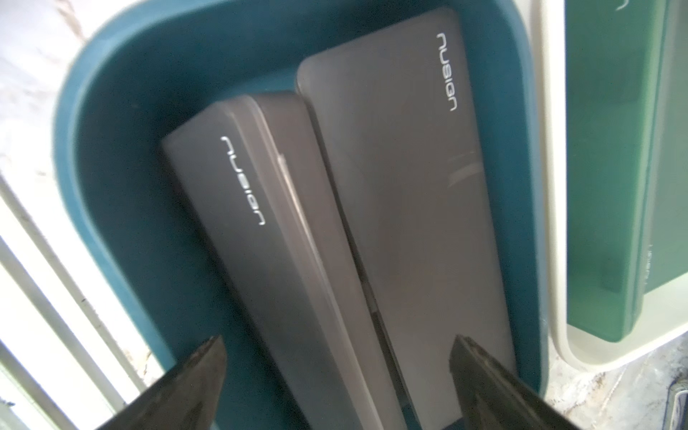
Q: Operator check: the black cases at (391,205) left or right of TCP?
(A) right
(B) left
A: (A) right
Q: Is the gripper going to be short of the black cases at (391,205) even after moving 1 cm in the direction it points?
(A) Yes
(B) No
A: (A) Yes
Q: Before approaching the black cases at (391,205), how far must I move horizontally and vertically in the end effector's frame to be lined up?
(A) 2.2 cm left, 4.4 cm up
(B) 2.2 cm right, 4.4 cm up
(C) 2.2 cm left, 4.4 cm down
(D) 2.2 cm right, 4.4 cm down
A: (B) 2.2 cm right, 4.4 cm up
